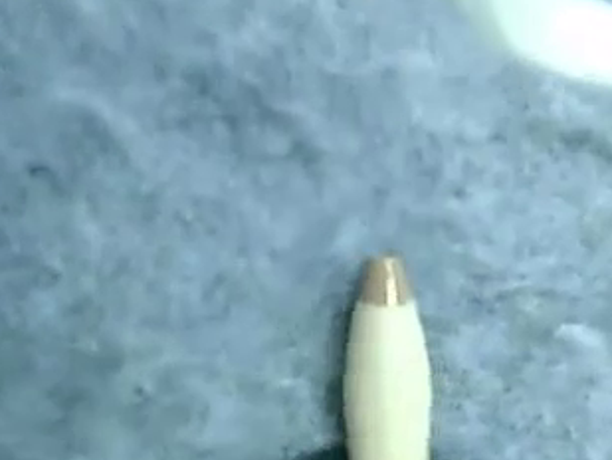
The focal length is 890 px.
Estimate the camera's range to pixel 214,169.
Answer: It's about 4.4 inches away.
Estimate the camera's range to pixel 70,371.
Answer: It's about 4.7 inches away.
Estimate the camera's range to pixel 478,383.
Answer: It's about 4.4 inches away.
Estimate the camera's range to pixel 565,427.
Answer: It's about 4.4 inches away.
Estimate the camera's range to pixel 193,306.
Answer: It's about 4.5 inches away.
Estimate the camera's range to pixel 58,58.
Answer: It's about 4.4 inches away.
